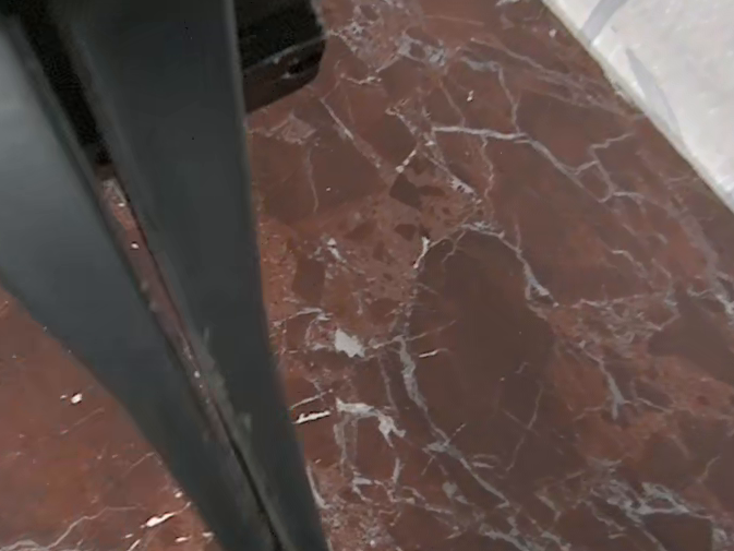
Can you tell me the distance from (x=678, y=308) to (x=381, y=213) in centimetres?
22.5

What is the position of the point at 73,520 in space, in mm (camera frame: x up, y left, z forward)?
(-110, 143, 354)

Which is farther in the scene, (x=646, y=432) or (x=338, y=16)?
(x=338, y=16)

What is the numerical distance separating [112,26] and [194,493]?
0.176 feet

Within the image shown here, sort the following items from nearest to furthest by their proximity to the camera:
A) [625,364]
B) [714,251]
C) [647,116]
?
[625,364], [714,251], [647,116]

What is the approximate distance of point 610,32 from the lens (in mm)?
716

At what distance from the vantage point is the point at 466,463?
0.434m

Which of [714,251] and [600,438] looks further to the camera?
[714,251]

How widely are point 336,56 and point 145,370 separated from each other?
1.753 feet

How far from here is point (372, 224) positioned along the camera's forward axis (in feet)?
1.669

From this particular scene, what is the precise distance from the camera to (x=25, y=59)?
3.10 inches

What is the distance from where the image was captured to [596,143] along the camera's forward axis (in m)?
0.626

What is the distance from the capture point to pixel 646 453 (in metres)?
0.476

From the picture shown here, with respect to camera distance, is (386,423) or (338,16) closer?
(386,423)

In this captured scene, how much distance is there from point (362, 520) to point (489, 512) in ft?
0.244

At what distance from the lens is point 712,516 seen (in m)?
0.466

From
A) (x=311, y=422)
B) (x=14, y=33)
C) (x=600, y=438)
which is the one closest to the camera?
(x=14, y=33)

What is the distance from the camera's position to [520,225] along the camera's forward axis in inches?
21.58

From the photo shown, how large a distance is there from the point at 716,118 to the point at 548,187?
194mm

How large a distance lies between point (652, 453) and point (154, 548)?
0.303 m

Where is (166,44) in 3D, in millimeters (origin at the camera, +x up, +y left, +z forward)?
(26, 24, 84)

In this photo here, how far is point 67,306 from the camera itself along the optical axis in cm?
8.3

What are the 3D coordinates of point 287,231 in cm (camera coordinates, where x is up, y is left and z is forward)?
(2.8, 5.4, 48.2)
